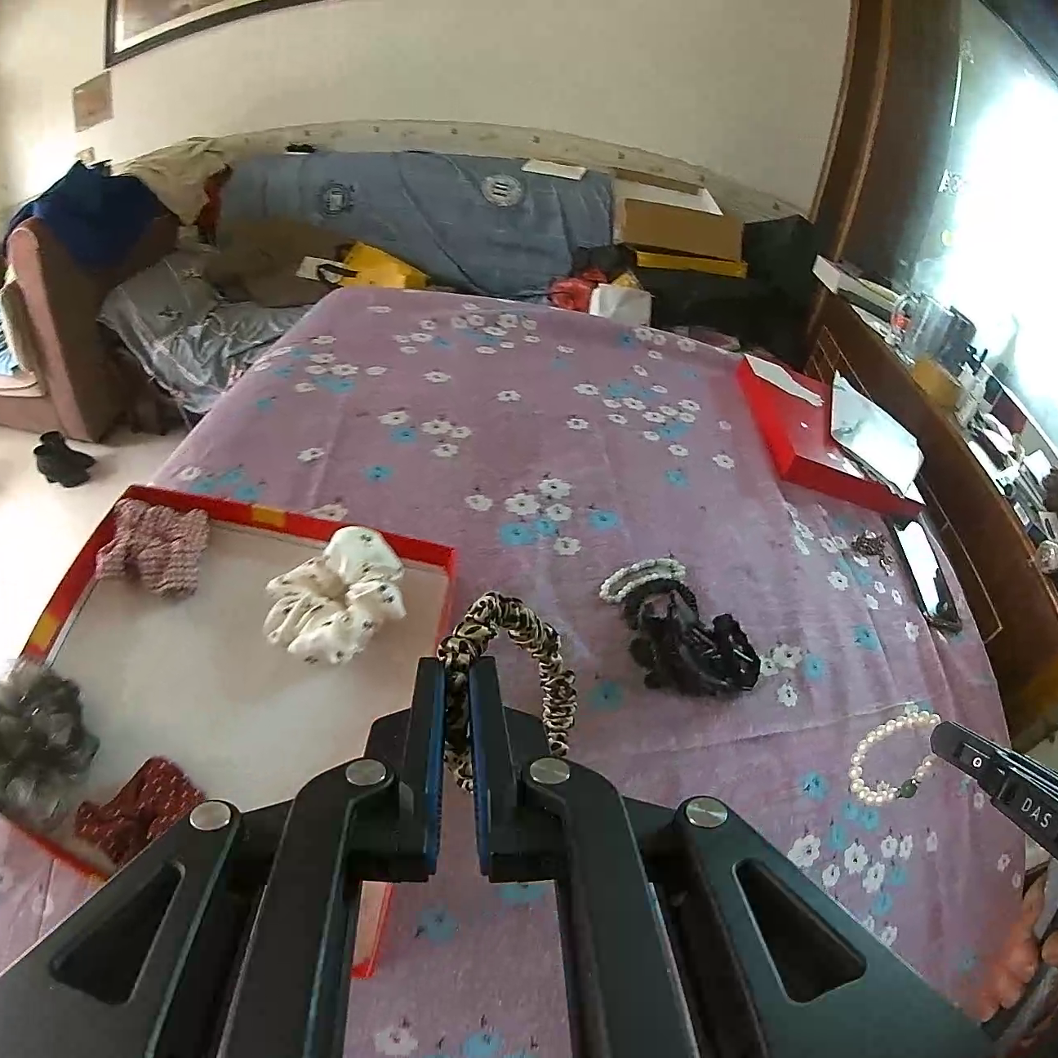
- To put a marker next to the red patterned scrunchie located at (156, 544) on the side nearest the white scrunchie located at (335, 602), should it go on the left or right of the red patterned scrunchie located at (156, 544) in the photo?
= right
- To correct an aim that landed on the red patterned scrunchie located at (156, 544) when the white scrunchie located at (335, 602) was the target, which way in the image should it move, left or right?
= right
